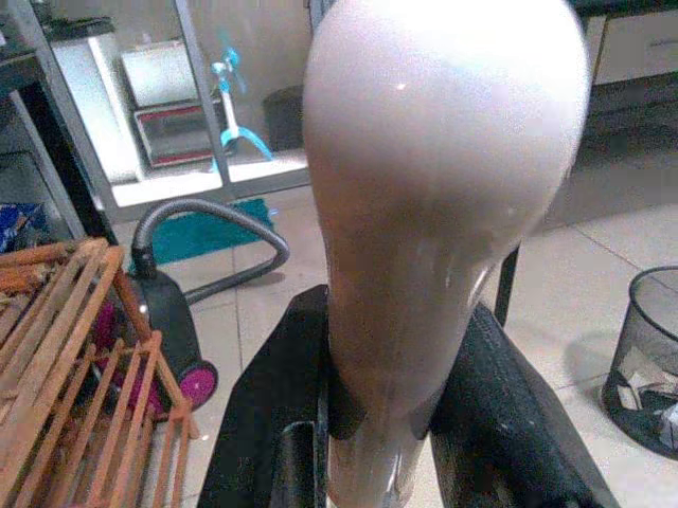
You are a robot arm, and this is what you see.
Question: How far back from the lens is point (157, 211)?
Answer: Approximately 83.7 centimeters

Question: Check which of point (163, 369) and point (239, 295) is farther from the camera.
Answer: Point (239, 295)

Question: Give me the range from the camera to point (410, 411).
Answer: Approximately 6.6 centimeters

Question: Estimate the distance from the camera to point (201, 417).
Answer: Approximately 85.0 centimeters

Question: What is the depth value of point (386, 355)?
Answer: Approximately 5.7 centimeters

Question: What is the depth value of point (488, 350)?
Answer: Approximately 6.6 centimeters

